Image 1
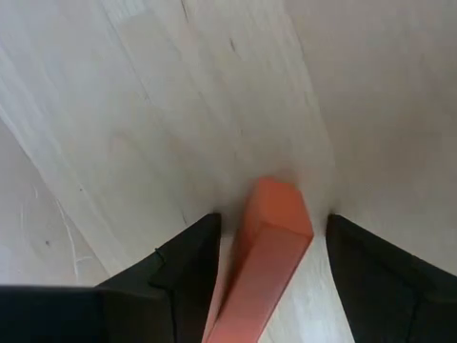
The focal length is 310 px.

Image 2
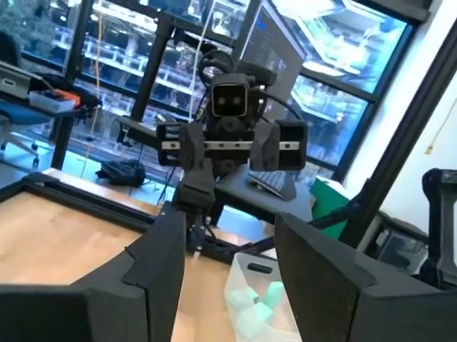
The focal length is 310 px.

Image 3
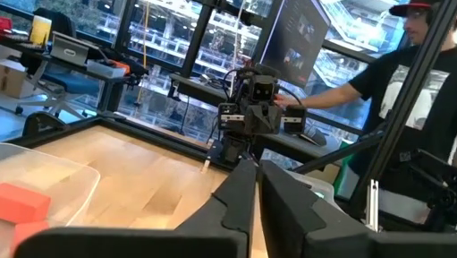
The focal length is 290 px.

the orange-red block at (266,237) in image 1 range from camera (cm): 8.2
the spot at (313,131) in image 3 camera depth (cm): 144.2
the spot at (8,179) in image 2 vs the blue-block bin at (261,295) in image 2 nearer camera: blue-block bin at (261,295) in image 2
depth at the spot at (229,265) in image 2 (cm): 71.3
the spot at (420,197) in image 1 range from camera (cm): 10.2
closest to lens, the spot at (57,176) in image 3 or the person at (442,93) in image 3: spot at (57,176) in image 3
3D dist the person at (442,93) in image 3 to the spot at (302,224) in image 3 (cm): 102.3
